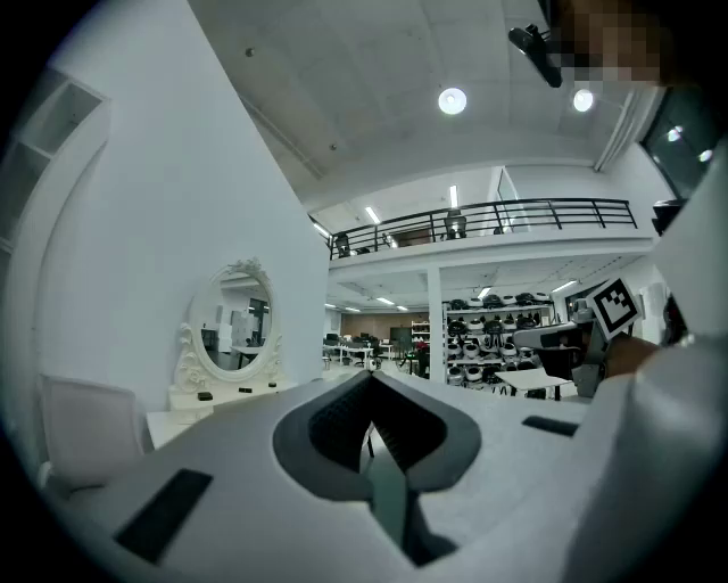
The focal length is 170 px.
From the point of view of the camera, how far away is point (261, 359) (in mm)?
923

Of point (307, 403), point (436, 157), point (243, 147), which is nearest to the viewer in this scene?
point (307, 403)

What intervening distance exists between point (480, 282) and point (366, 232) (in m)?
3.229

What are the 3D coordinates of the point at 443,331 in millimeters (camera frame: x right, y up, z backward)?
(1274, -737, -2678)

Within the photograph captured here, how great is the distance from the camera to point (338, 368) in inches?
227.67

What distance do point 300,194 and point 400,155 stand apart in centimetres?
355.6

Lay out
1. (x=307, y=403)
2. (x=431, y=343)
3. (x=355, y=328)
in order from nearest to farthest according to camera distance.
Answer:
(x=307, y=403), (x=431, y=343), (x=355, y=328)

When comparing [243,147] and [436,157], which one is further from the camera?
[436,157]

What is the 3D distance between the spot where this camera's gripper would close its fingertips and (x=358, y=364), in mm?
6831

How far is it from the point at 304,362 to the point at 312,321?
35.3 cm

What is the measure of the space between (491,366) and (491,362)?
0.407 ft

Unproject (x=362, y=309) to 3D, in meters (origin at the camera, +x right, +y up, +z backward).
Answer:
(-0.184, -0.882, -7.030)

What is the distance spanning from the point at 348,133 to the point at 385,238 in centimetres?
284.4

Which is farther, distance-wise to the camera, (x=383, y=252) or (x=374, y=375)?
(x=383, y=252)

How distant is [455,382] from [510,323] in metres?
1.368

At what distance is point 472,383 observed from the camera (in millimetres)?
2361

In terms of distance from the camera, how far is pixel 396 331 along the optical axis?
6.830 meters

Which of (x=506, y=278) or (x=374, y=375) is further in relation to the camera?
(x=506, y=278)

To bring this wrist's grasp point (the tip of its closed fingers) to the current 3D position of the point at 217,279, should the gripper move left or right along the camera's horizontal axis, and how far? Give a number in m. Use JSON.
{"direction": "left", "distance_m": 0.781}

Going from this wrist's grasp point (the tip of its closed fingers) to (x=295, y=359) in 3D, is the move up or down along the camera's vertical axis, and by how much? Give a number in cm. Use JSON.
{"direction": "down", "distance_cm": 49.7}

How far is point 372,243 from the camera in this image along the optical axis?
12.858ft

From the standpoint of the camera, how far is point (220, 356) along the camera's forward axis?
72.2cm

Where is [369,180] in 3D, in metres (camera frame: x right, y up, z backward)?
(0.065, 2.987, -4.308)

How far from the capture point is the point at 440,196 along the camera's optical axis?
4.835 metres

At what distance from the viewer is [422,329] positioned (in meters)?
6.613

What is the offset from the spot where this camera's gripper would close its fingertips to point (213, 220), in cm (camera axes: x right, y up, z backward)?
(-82.2, 41.2, -58.5)

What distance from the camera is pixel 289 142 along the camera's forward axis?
3524 millimetres
